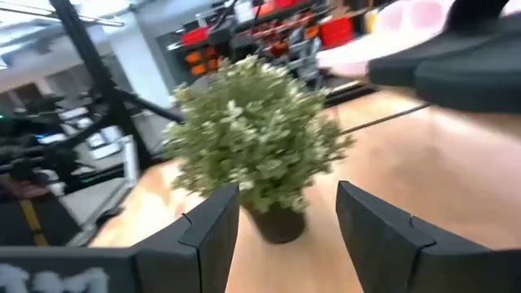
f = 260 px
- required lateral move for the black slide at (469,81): right
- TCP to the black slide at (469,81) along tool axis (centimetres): 8.5
